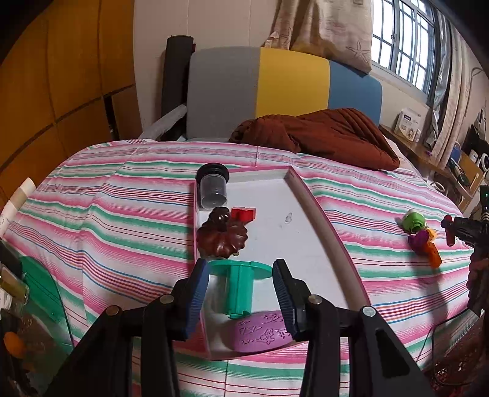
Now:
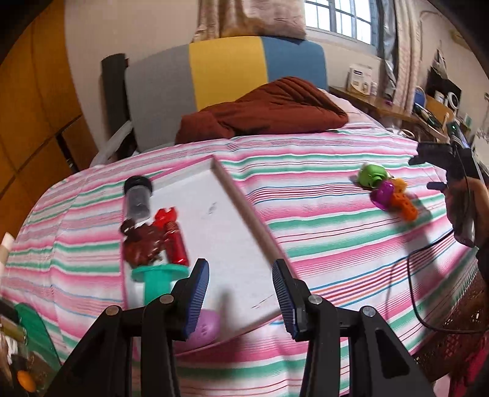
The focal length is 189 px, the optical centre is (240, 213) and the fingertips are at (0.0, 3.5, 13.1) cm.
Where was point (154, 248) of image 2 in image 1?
[238, 243]
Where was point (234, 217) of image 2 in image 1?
[310, 231]
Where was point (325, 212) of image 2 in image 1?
[377, 244]
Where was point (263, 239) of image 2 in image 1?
[337, 258]
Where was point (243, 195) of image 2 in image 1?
[322, 212]
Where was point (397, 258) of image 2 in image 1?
[423, 295]
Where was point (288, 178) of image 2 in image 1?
[349, 207]
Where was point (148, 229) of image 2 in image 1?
[232, 222]
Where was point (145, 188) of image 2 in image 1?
[223, 179]
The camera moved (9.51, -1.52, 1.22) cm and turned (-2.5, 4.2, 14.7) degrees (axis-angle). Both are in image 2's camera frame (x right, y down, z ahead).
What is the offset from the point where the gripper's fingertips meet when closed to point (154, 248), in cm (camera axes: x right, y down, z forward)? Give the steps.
In image 1: (238, 243)
Lens distortion: too large to triangulate
Estimated depth: about 21.0 cm
Right of the camera: about -10.5 cm
Down from the camera: about 4.3 cm
From the fingertips = (right, down, depth) - fingertips = (-10.5, 4.3, 21.0) - (0.0, 3.5, 13.1) = (-10.5, 0.8, 7.9) cm
Would the fingertips close on that exact spot? no
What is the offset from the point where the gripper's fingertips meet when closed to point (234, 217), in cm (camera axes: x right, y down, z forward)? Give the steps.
In image 1: (310, 231)
Lens distortion: small
Without the rotation = (310, 231) rotated by (2.5, -4.2, -14.7) degrees = (296, 206)
Disparity in x = 296 - 234 = 62 px
Pixels from centre = 296 - 240 = 56 px
Depth = (focal length * move right - pixels from centre * move ahead) / disparity = (189 * 9.51 - 56 * 1.22) / 62 = (1797.39 - 68.32) / 62 = 1729.07 / 62 = 27.9 cm
Right of the camera = (x - centre x) * depth / focal length = (234 - 240) * 27.9 / 189 = -0.9 cm
Down from the camera = (y - centre y) * depth / focal length = (217 - 213) * 27.9 / 189 = 0.6 cm
From the fingertips = (right, down, depth) - fingertips = (-0.9, 0.6, 27.9) - (0.0, 3.5, 13.1) = (-0.9, -2.9, 14.8) cm
Would the fingertips close on that exact spot? no
